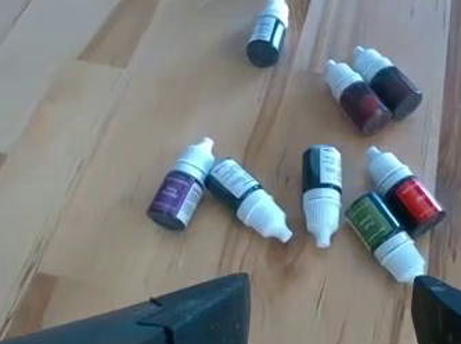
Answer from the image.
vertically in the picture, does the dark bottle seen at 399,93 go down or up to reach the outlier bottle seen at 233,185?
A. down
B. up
A
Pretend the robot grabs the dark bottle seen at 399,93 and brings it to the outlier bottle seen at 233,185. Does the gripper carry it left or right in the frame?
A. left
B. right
A
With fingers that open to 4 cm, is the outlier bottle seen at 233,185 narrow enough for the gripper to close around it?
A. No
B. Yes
B
